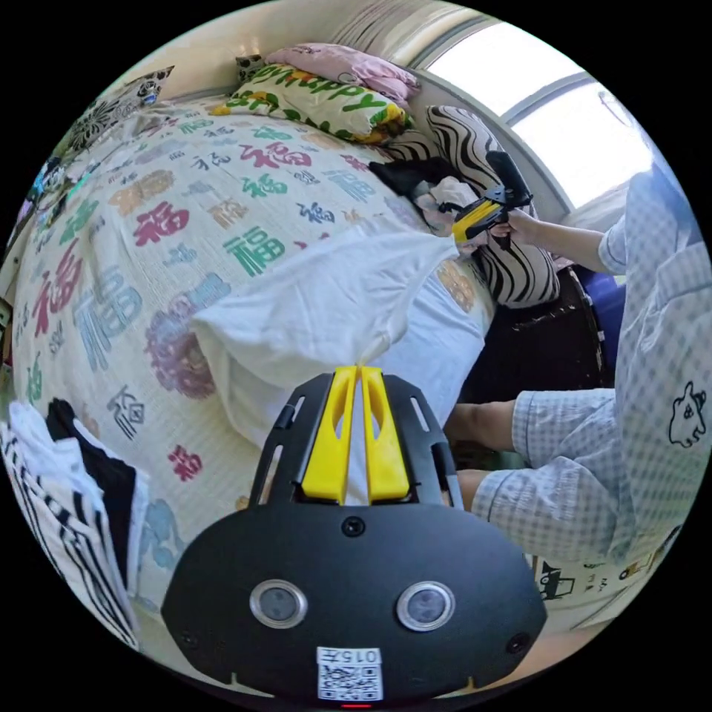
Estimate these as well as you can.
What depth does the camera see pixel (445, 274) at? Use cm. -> 50.8
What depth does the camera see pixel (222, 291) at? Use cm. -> 24.8
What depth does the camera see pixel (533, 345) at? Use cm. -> 62.9
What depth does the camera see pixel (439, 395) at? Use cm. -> 38.6
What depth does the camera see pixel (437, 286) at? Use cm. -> 46.6
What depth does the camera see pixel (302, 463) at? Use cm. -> 6.7
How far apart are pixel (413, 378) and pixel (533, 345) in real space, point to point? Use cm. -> 63.2
